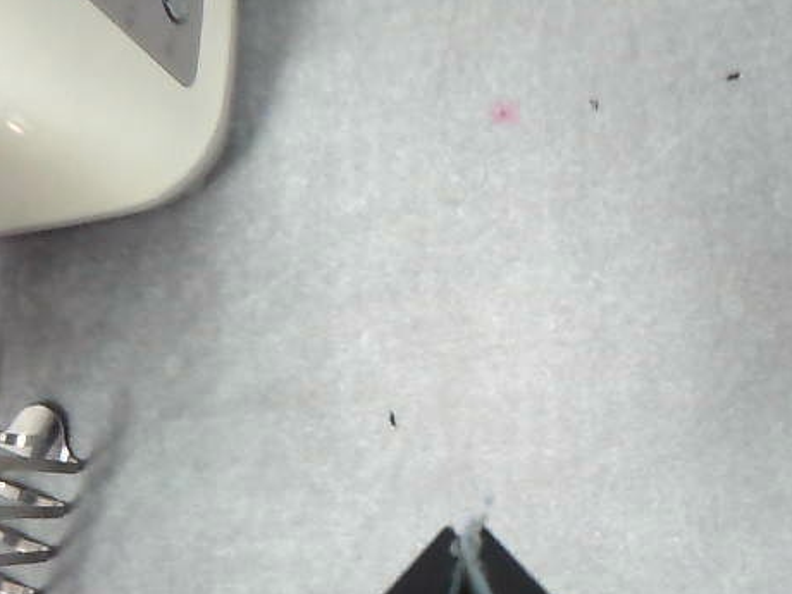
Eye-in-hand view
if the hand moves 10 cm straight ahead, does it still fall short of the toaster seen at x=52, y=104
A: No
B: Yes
B
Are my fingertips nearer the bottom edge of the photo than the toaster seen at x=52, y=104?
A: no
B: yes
B
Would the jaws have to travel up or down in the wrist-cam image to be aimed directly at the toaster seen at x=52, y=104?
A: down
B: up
B
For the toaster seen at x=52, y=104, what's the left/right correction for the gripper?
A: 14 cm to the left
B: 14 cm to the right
A
